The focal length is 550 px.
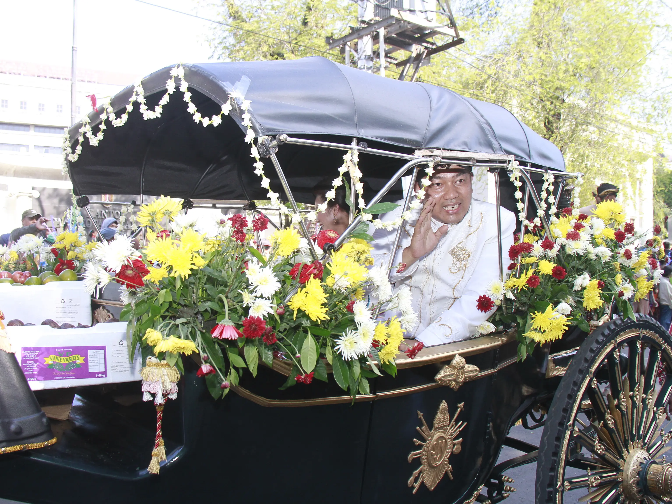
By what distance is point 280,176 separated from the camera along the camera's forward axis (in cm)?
181

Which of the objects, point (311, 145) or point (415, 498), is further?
point (415, 498)

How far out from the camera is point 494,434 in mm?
2554

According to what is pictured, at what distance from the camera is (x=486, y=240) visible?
9.71 ft

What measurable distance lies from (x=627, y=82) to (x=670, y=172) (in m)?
34.3

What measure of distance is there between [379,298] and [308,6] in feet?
41.9

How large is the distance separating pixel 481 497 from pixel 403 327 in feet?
3.58

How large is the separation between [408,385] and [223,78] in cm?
133

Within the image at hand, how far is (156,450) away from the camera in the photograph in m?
1.69

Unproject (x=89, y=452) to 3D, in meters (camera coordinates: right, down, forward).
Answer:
(-0.82, 0.67, 1.79)

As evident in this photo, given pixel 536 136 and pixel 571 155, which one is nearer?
pixel 536 136

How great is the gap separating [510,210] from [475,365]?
4.78 ft

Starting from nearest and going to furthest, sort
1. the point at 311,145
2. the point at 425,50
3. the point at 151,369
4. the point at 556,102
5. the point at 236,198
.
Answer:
the point at 151,369 < the point at 311,145 < the point at 236,198 < the point at 425,50 < the point at 556,102

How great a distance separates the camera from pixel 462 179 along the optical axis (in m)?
3.03

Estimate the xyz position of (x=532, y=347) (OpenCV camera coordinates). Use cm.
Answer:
(93, 45, 261)

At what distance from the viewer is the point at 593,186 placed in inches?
591

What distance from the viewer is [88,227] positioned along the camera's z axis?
131 inches

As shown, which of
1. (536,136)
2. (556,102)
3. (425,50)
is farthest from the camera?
(556,102)

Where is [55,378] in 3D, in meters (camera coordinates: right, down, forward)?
(-0.90, 0.41, 1.73)

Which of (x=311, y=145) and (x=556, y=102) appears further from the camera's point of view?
(x=556, y=102)

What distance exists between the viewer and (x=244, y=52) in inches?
514

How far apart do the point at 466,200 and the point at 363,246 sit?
3.78 feet

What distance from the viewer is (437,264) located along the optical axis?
10.2 ft
